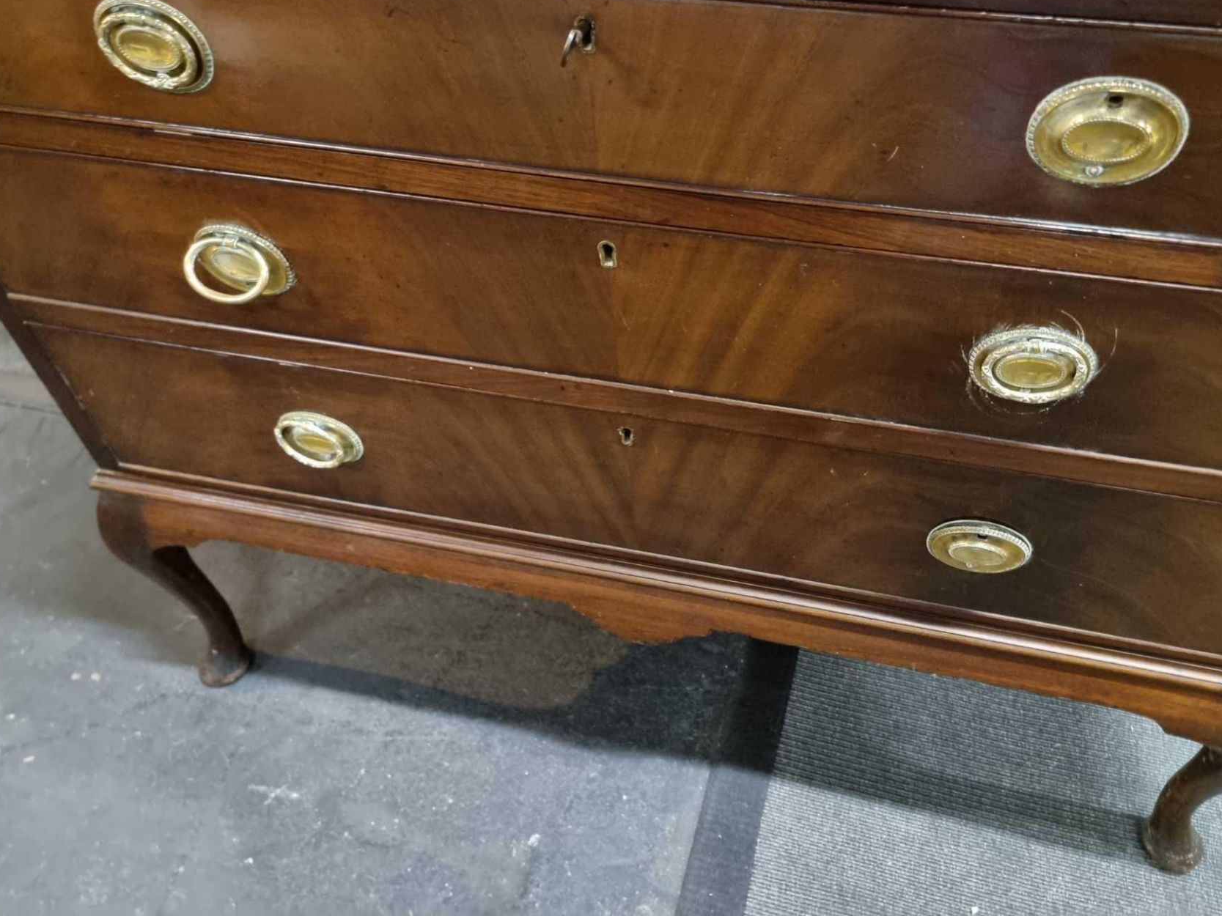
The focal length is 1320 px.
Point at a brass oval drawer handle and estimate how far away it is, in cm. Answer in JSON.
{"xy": [1108, 131], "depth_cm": 72.7}
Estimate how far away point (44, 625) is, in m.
1.38
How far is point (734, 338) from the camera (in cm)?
87.2
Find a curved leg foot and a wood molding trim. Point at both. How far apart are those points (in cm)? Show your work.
Curved leg foot: at (178, 584), depth ~ 120.9 cm
Wood molding trim: at (717, 605), depth ~ 103.7 cm
Offset in the image plane ~ 48.8 cm
Depth offset = 120.9 - 103.7 = 17.2 cm
Distance = sqrt(offset in the image plane**2 + depth offset**2) = sqrt(48.8**2 + 17.2**2) = 51.7 cm
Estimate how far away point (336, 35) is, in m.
0.79
